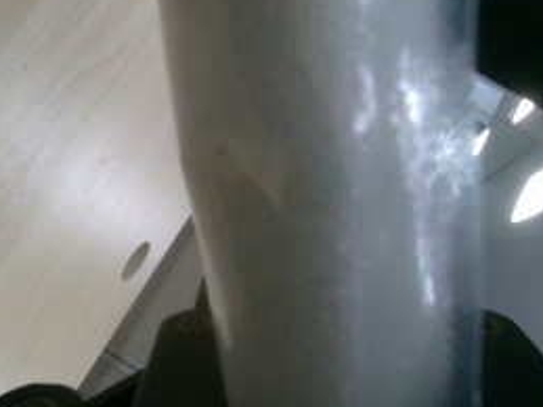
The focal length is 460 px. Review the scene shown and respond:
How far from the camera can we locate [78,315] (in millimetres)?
438

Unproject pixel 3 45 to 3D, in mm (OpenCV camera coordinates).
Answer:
(-119, -70, 203)

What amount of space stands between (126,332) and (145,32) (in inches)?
59.34

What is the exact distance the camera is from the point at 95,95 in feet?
0.94

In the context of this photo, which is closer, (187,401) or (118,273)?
(187,401)

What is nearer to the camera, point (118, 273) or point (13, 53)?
point (13, 53)

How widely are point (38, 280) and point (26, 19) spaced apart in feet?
0.65

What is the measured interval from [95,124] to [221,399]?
27.4 centimetres

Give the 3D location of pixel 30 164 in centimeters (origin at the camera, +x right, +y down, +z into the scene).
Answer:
(-13.8, -2.2, 26.1)

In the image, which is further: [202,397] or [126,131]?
[126,131]

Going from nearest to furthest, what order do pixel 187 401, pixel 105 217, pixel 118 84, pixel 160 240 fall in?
pixel 187 401 < pixel 118 84 < pixel 105 217 < pixel 160 240

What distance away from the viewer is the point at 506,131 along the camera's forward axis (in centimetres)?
246.5

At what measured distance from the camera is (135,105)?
0.34 m

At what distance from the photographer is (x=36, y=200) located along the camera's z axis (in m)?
0.28

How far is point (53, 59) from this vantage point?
0.24m

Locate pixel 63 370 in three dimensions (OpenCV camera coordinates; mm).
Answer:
(-223, 180, 481)

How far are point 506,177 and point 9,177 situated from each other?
8.572 feet

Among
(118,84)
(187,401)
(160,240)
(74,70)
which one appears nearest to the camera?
(187,401)

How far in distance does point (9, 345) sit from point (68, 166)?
156 mm

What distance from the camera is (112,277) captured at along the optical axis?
47.2 centimetres

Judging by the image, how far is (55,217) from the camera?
0.31 metres

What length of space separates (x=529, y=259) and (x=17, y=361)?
246.8 cm

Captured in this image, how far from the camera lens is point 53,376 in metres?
0.46
